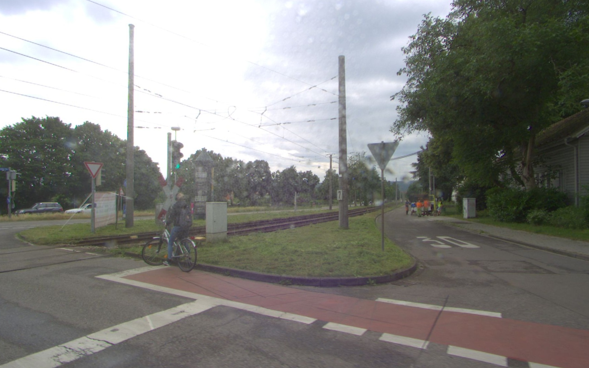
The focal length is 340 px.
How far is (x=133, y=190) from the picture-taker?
18.4 m

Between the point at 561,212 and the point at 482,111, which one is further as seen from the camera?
the point at 482,111

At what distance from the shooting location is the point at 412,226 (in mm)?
23053

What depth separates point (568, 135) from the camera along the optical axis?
19276 millimetres

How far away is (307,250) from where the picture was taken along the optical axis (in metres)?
9.09

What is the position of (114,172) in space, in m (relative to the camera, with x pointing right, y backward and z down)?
(-28.91, -53.38, -1.81)

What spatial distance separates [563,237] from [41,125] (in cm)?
5826

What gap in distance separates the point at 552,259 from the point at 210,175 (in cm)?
2115

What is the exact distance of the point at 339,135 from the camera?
18063mm

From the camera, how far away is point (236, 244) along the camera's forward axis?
1109cm

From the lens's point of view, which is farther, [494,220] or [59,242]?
[494,220]

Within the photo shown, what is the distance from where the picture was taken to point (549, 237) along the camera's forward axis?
45.4ft

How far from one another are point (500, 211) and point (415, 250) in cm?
1321

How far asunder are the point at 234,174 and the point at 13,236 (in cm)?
6055

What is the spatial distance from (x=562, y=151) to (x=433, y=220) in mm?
9933

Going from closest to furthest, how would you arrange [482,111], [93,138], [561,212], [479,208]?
[561,212] → [482,111] → [479,208] → [93,138]

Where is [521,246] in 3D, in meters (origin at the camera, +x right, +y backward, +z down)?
(7.89, -12.06, 2.11)

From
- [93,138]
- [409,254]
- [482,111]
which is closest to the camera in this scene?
[409,254]

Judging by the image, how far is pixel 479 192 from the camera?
99.0 feet

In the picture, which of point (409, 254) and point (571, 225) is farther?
point (571, 225)

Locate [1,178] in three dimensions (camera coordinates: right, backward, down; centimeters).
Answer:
(-3873, -4332, -69)

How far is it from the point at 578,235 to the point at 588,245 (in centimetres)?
229

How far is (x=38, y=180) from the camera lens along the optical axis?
4710cm
